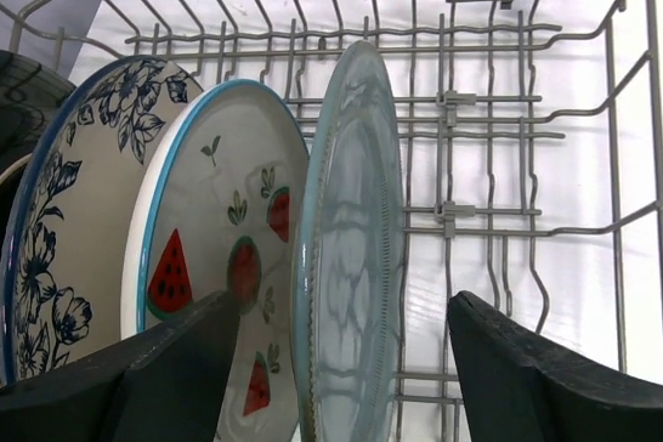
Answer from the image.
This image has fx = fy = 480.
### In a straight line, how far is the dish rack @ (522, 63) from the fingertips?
Around 28.3 cm, I'd say.

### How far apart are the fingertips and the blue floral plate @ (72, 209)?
11.8 cm in a straight line.

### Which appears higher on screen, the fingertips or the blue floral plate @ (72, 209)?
In the 2D image, the blue floral plate @ (72, 209) appears higher than the fingertips.

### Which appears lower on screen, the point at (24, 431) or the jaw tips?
In the shot, the point at (24, 431) appears lower than the jaw tips.

